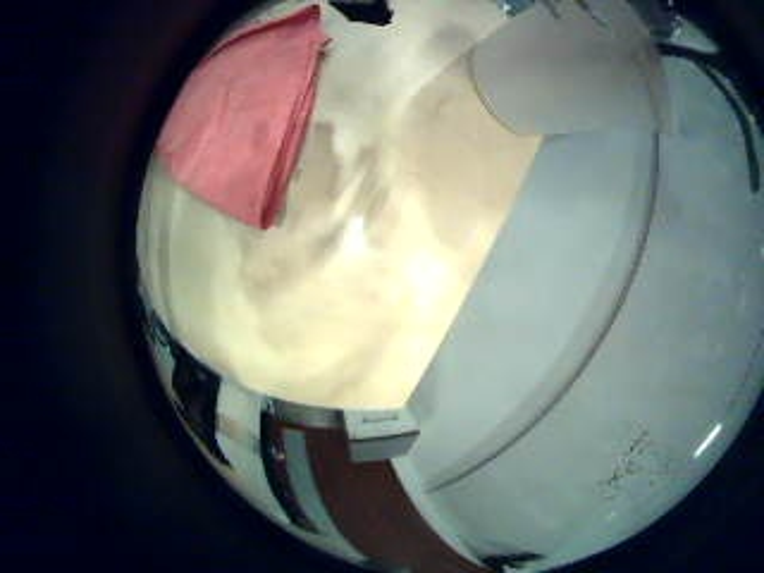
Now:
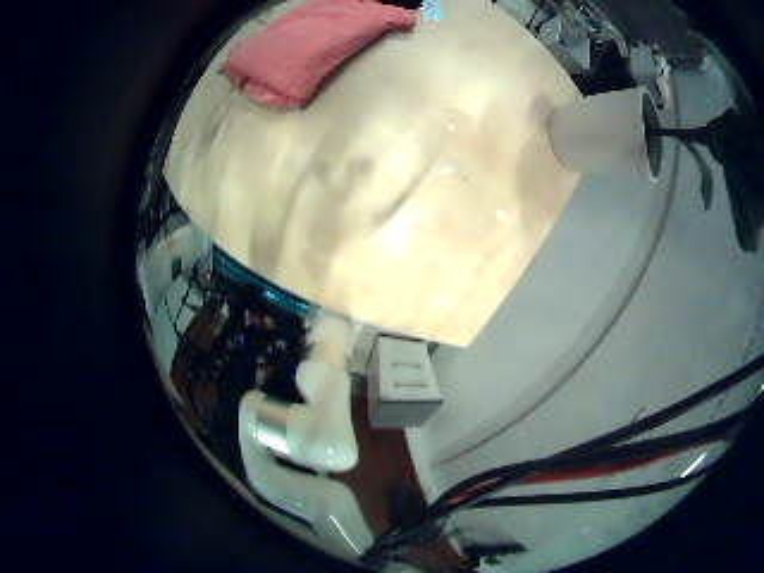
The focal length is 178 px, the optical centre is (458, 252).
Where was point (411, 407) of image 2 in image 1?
[389, 441]
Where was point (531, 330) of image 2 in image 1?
[503, 351]
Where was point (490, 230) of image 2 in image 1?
[373, 259]
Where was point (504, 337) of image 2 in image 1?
[475, 360]
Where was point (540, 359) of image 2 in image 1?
[518, 385]
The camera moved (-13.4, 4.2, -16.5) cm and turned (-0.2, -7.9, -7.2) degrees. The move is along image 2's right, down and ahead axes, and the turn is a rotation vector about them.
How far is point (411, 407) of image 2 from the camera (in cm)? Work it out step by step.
Same point in image 1: (389, 441)
Lens distortion: too large to triangulate
Depth by eye ≈ 82.1 cm
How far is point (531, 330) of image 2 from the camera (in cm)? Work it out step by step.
Same point in image 1: (503, 351)
Lens distortion: too large to triangulate
Depth by eye ≈ 78.6 cm
